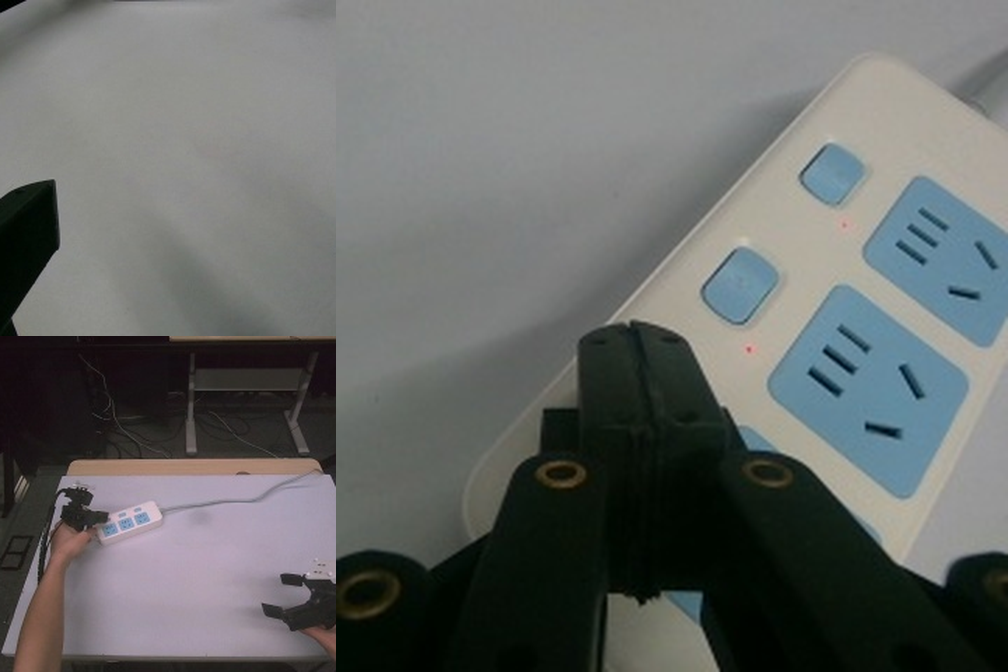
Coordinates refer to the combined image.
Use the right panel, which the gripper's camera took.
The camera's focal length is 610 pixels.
real distance the power strip at (872, 264) to the point at (337, 405): 5 inches
the point at (351, 74) or the point at (337, 405) nearer camera: the point at (337, 405)
depth reading for the point at (479, 301): 6 inches
distance camera to the power strip at (872, 264): 6 inches
depth reading for the point at (959, 55): 9 inches
the point at (902, 256) z-depth: 6 inches
